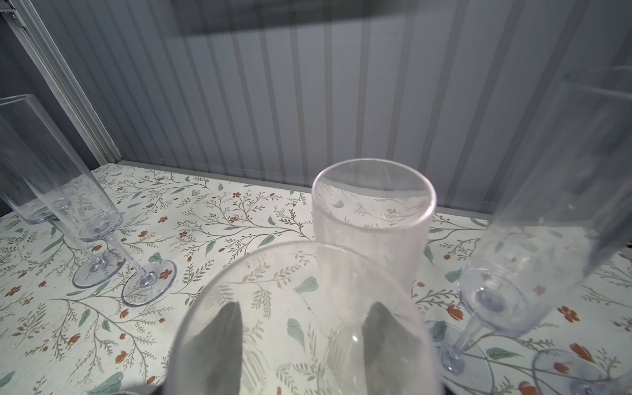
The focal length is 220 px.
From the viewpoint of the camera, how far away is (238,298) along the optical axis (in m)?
0.105

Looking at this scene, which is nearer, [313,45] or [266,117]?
[313,45]

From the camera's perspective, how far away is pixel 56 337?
27.6 centimetres

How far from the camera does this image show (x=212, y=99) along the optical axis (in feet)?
1.563

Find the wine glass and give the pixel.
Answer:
[260, 270]

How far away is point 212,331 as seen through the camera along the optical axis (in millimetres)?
75

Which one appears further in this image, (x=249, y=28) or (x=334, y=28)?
(x=249, y=28)

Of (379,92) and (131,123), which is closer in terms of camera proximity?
(379,92)

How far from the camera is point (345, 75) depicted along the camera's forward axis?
358 millimetres

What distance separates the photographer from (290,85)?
40.0 centimetres

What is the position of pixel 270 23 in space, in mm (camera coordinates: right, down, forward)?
(-54, -254, 356)

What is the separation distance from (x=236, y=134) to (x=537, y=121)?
0.518m

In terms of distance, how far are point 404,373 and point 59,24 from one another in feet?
2.806

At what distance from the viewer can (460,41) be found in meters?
0.287

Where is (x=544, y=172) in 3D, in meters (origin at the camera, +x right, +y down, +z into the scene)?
(0.106, -0.008, 0.097)

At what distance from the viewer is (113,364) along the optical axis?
0.811 ft

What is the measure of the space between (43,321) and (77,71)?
59.0cm

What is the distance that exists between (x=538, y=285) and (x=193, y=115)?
1.956 ft
